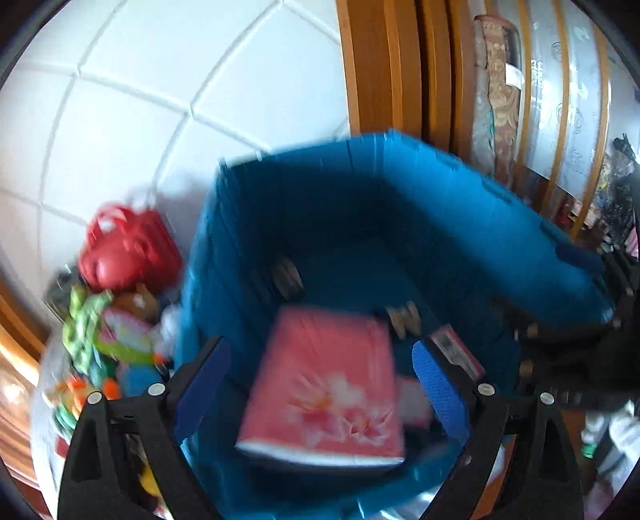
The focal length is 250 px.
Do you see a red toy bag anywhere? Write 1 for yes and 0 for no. 1
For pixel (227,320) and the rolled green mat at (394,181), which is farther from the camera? No rolled green mat visible
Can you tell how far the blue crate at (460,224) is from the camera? 36 cm
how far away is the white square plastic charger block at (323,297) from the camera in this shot Not visible
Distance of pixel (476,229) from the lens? 32 cm
